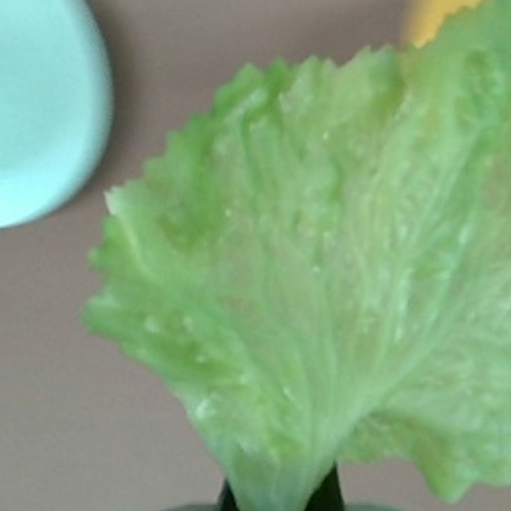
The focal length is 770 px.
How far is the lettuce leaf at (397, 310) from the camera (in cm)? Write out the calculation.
Actual span ≈ 8.1 cm
Endpoints: (273, 65), (486, 484)
Span in the image = √((486 - 273)² + (484 - 65)²) = 470 px
Depth = focal length · actual span / span in the image = 770 · 8.1 / 470 = 13.3 cm
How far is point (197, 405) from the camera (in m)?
0.122
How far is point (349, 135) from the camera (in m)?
0.122
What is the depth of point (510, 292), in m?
0.130
